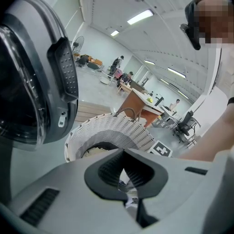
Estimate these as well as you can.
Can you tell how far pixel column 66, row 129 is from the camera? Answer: approx. 17.7 cm
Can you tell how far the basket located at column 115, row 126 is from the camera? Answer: approx. 42.3 cm
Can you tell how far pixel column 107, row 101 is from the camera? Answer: approx. 190.4 cm
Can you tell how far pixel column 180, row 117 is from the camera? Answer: approx. 252.3 cm
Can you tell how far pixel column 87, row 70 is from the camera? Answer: approx. 331.3 cm
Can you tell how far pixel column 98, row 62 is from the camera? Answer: approx. 415.6 cm
